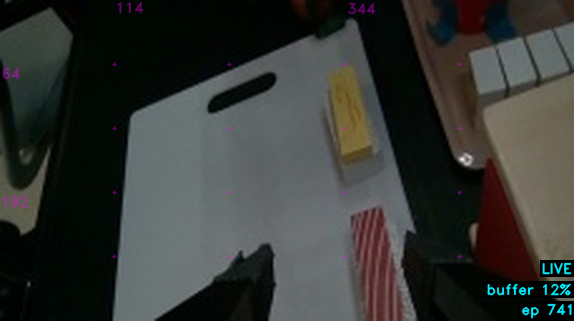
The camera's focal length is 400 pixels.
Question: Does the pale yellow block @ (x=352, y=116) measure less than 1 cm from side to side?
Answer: No

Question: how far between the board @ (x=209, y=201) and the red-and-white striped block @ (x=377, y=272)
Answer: Roughly 18.2 cm

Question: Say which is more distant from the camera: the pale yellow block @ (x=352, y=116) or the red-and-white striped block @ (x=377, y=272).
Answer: The pale yellow block

